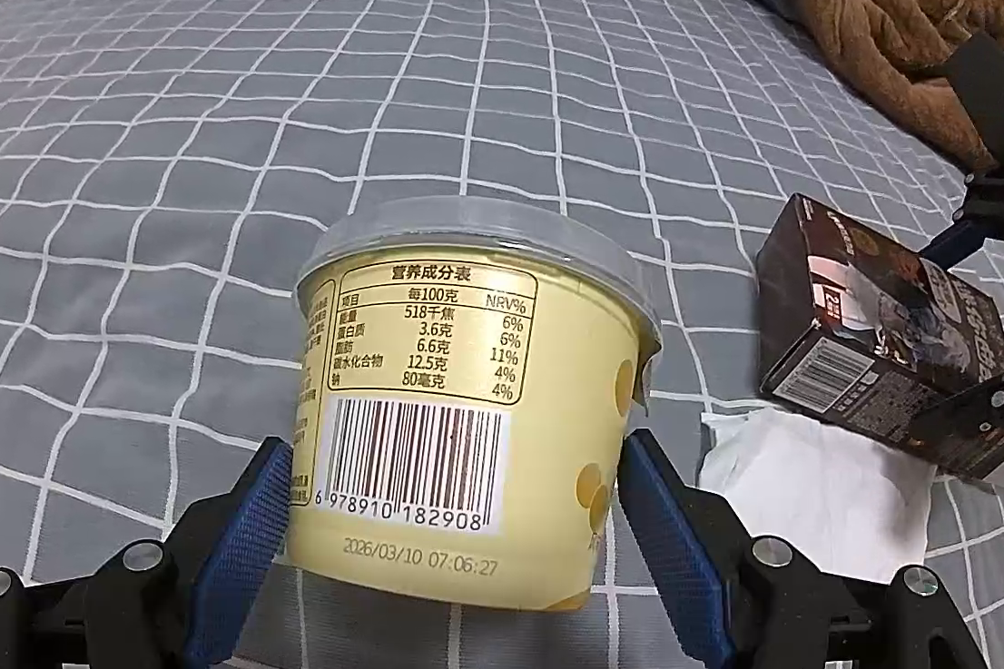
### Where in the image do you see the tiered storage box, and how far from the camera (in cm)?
I can't see the tiered storage box here.

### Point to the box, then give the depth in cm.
(x=869, y=349), 16.7 cm

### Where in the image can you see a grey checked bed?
(x=188, y=168)

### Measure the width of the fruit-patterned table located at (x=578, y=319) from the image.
I don't see any fruit-patterned table in this image.

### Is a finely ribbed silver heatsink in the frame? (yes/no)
no

